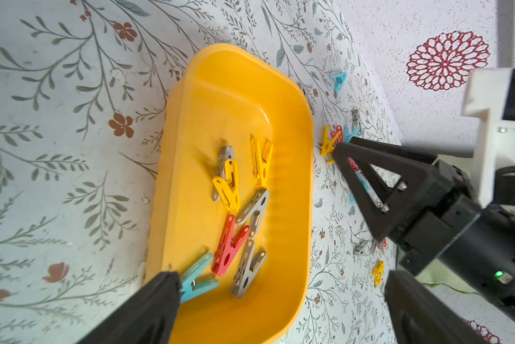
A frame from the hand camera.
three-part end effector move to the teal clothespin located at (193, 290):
9cm to the left / 11cm down / 7cm forward
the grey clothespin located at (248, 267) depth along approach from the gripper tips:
11cm
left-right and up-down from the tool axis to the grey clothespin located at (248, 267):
4cm to the left / 13cm down
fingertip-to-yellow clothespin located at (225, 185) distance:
14cm
